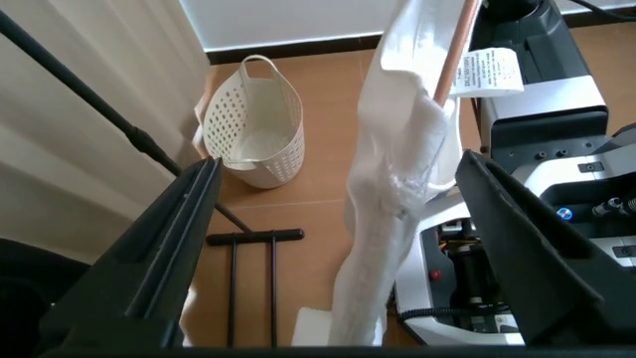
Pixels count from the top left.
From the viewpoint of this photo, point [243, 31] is 148.3 centimetres away.
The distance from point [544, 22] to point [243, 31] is 129.2 centimetres.
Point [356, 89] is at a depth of 153.2 centimetres.
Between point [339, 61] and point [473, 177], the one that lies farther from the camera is point [339, 61].
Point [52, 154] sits 69.0 centimetres from the camera.
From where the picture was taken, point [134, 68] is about 100.2 centimetres away.
